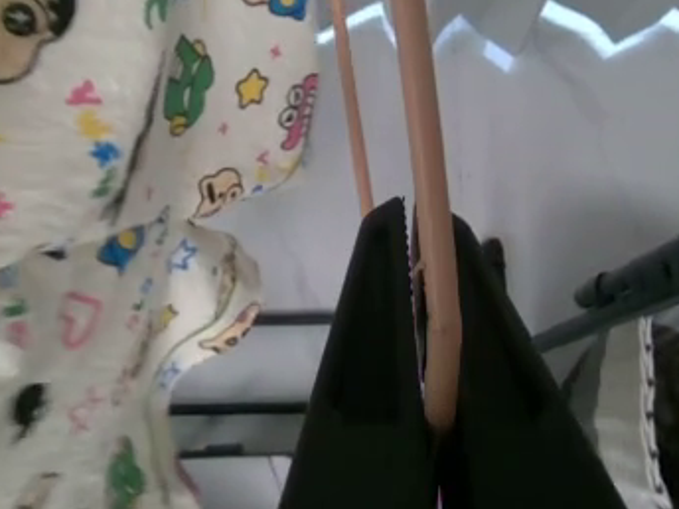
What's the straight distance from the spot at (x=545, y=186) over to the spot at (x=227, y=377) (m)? 0.630 m.
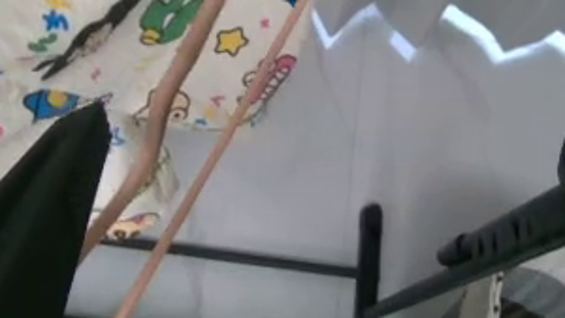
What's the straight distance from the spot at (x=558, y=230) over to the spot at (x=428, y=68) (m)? 0.771 m.
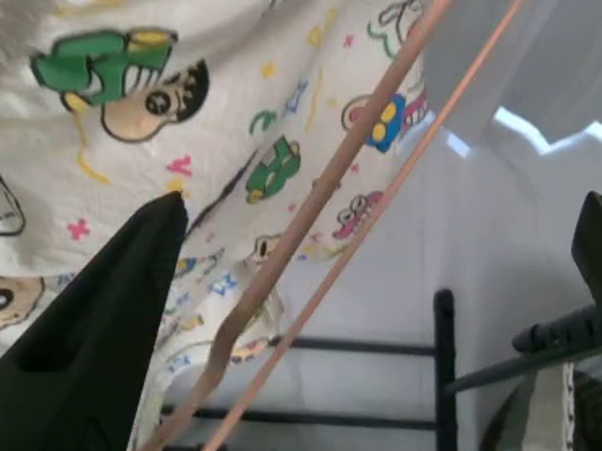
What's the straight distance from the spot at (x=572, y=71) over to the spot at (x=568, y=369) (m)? 0.607 m.
